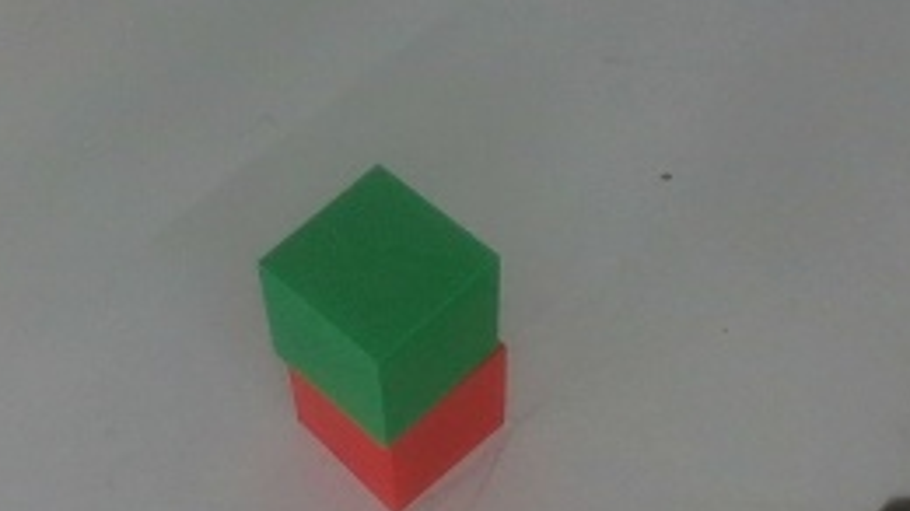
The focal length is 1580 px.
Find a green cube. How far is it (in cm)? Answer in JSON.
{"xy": [379, 281], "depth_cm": 45.3}
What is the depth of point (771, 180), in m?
0.59
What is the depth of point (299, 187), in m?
0.62
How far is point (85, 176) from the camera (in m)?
0.63
